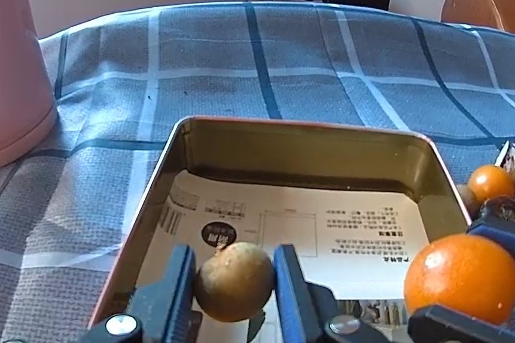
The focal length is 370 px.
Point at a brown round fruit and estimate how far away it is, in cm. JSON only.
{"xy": [235, 281], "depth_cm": 10.6}
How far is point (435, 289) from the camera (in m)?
0.091
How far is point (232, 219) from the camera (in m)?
0.207
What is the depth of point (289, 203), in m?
0.217
